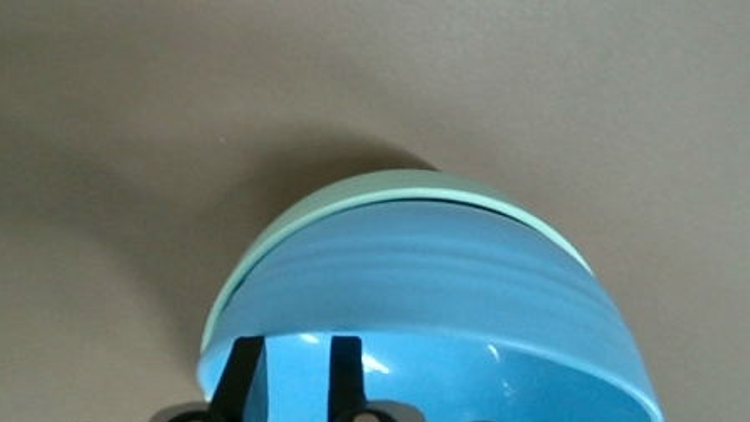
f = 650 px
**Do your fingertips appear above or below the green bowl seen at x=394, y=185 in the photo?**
below

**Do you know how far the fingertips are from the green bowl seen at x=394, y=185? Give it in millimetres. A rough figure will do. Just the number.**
65

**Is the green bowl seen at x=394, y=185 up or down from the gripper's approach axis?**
up

